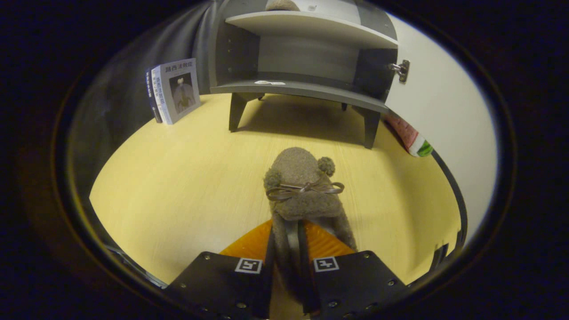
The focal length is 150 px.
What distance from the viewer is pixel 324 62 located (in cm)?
35.3

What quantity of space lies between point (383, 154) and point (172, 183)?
46.3cm

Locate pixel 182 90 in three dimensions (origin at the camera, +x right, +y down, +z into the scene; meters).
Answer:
(-0.347, -0.287, 0.320)

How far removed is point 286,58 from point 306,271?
1.834ft

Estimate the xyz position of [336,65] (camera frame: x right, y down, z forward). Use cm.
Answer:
(16.4, -38.7, 35.7)

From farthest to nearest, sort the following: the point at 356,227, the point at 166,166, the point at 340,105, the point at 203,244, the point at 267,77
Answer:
the point at 340,105 > the point at 267,77 > the point at 166,166 > the point at 356,227 > the point at 203,244

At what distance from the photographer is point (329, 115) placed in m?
0.406

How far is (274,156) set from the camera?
267 mm

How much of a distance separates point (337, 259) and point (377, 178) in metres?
0.238

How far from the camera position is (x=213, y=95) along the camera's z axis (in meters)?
0.529

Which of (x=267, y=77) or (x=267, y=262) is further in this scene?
(x=267, y=77)

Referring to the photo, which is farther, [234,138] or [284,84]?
[234,138]

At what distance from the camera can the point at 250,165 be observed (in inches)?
9.81

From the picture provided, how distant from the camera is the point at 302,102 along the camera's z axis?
46.1 centimetres

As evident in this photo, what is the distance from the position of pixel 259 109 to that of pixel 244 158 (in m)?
0.228

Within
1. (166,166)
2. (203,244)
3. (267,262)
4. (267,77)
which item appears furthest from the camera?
(267,77)

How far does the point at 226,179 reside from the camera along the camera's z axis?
0.224 metres

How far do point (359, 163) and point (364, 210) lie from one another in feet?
0.382

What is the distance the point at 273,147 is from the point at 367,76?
0.349m

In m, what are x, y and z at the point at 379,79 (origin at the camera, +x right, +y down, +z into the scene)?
(0.212, -0.229, 0.227)

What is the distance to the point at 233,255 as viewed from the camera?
0.252 ft

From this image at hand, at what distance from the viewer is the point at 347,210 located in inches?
7.92

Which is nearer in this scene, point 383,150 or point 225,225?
point 225,225
